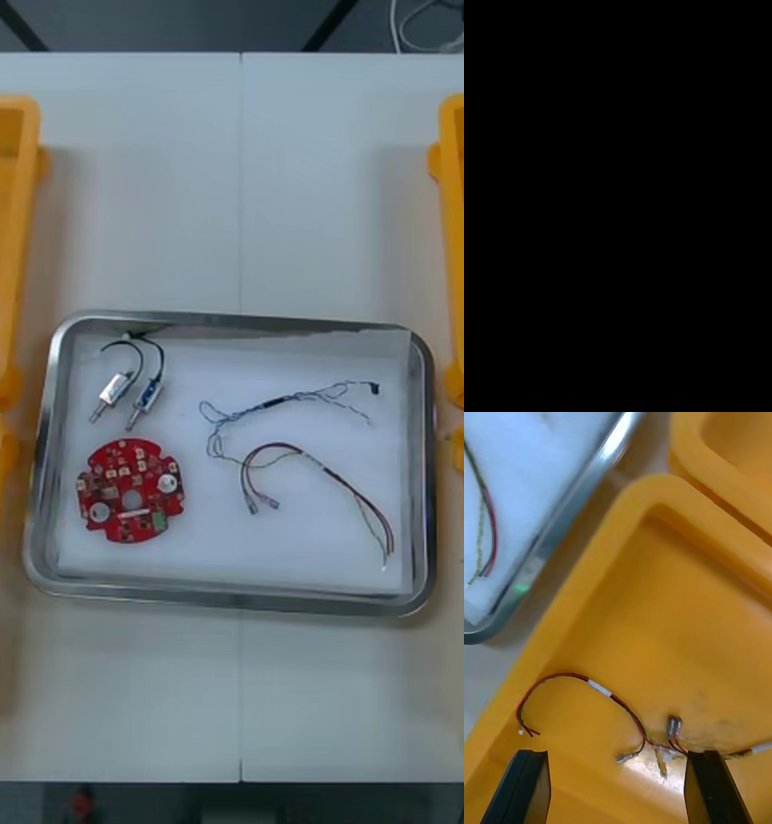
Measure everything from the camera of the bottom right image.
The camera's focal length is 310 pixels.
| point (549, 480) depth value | 21.1 centimetres |
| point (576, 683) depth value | 26.7 centimetres |
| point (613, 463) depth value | 18.5 centimetres |
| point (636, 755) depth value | 28.7 centimetres |
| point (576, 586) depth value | 17.5 centimetres |
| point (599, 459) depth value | 18.6 centimetres |
